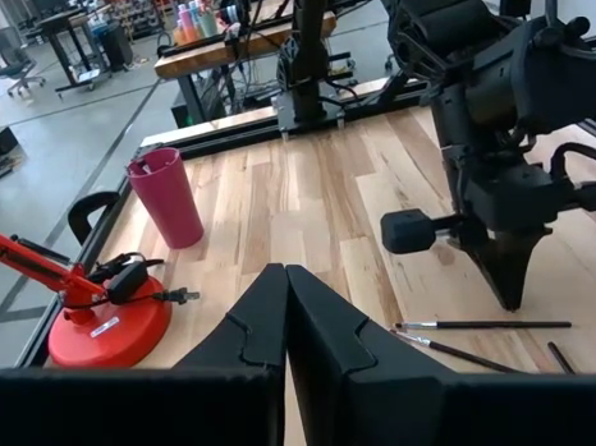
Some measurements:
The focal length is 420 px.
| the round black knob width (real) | 4.7 centimeters |
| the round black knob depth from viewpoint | 38.3 centimeters |
